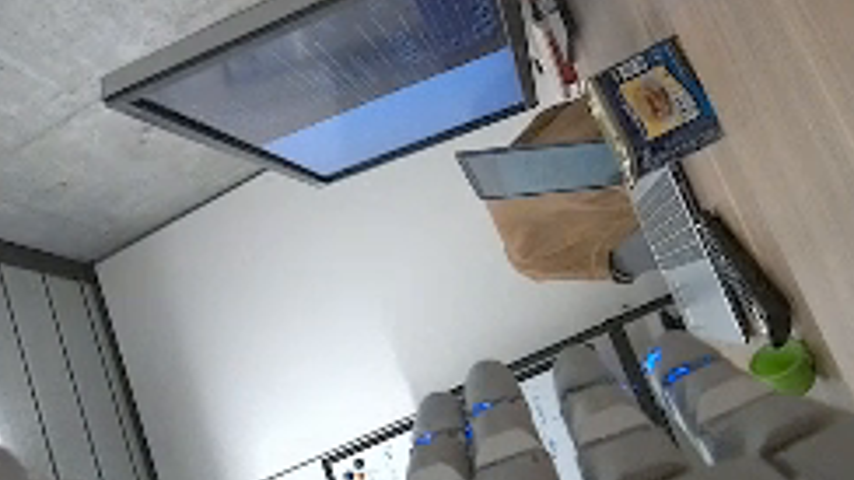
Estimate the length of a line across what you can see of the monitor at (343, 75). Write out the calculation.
Real size ≈ 36.7 cm
Opposite edges: (195, 139), (517, 1)
Size in the image = √((517 − 195)² + (139 − 1)²) = 350 px
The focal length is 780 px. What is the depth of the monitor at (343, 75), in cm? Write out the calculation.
Distance from the camera = focal length × real size ÷ size in the image = 780 × 36.7 ÷ 350 = 81.8 cm
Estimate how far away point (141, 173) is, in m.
2.30
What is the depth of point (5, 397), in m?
2.10
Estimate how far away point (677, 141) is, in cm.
64.7
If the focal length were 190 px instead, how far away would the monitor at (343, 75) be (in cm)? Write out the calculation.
Distance from the camera = focal length × real size ÷ size in the image = 190 × 36.7 ÷ 350 = 19.9 cm
